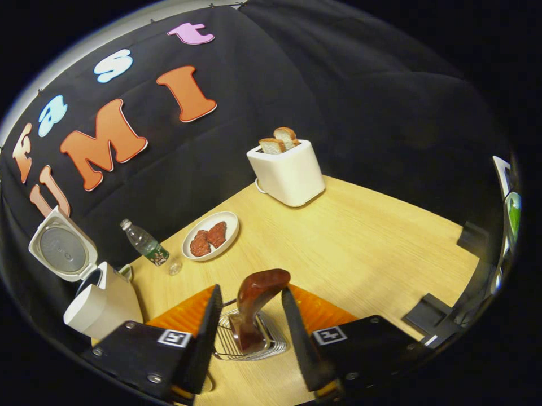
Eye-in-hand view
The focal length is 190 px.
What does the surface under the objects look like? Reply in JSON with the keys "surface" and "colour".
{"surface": "table", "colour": "light wood"}
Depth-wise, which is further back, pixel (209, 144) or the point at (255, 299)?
pixel (209, 144)
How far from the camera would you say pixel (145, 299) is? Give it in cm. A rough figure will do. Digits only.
35
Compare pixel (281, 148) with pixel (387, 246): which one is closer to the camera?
pixel (387, 246)
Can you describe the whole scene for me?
A gripper with orange and black fingers holds a reddish-brown object above a table. Around it are a white toaster with bread sticking out, a white dish of dark reddish-brown food, a green-labelled bottle and a white appliance with its lid open. Colourful cut-out letters are fixed to the dark backdrop behind.
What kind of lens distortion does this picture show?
Strong fisheye distortion with dark corners
